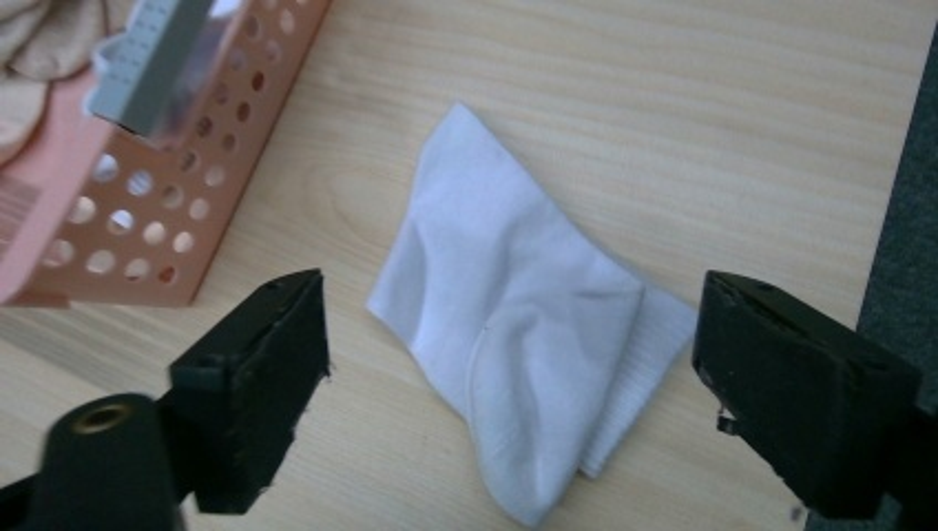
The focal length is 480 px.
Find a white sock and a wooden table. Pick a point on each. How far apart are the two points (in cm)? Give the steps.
White sock: at (520, 332), depth ~ 17.4 cm
Wooden table: at (711, 122), depth ~ 19.4 cm
Offset across the image ~ 11.4 cm
Depth offset = 19.4 - 17.4 = 2.0 cm
Total distance = sqrt(offset across the image**2 + depth offset**2) = sqrt(11.4**2 + 2.0**2) = 11.6 cm
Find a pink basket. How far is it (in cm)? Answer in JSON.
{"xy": [167, 211], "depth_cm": 18.0}
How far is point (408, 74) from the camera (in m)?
0.219
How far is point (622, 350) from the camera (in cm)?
16.4
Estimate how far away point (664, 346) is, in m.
0.165
